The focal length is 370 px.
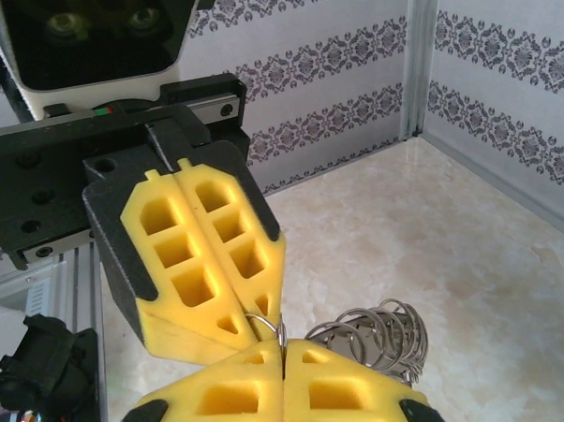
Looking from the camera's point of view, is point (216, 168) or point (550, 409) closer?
point (216, 168)

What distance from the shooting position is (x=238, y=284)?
111 mm

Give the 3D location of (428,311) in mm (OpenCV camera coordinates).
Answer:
(202, 139, 503)

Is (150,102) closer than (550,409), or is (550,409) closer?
(150,102)

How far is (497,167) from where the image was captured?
0.695 m

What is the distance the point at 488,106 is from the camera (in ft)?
2.187

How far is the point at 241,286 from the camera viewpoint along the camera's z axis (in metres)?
0.111

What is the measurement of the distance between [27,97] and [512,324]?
0.549m

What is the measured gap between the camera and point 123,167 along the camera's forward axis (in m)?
0.117

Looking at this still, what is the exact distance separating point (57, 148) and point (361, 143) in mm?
802

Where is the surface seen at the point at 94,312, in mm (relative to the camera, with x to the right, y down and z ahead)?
(-307, 167, 595)

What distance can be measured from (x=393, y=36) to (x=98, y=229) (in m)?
0.770

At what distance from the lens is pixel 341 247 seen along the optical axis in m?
0.615

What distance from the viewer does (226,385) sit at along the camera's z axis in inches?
2.76

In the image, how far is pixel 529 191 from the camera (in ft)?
2.102

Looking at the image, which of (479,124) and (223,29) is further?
(479,124)

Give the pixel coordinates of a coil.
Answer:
(377,333)

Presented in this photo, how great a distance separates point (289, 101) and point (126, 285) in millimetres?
670
